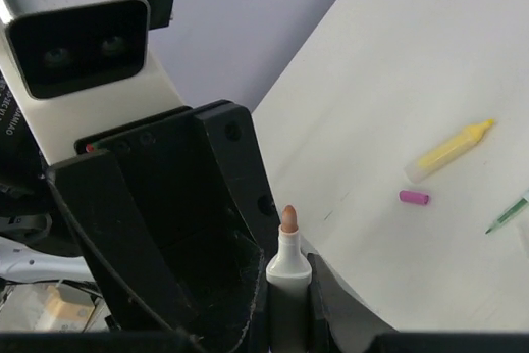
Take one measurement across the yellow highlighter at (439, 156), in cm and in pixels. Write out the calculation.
True size ≈ 10.4 cm
Opposite edges: (408, 177), (494, 121)
Apparent size = √((494 - 408)² + (177 - 121)²) = 103 px
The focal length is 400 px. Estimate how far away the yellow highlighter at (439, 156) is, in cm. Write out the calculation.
Depth = focal length · true size / apparent size = 400 · 10.4 / 103 = 40.4 cm
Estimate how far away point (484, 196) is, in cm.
39.5
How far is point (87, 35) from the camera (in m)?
0.123
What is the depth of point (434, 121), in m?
0.462
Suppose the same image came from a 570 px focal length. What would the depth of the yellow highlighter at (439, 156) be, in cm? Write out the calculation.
Depth = focal length · true size / apparent size = 570 · 10.4 / 103 = 57.6 cm
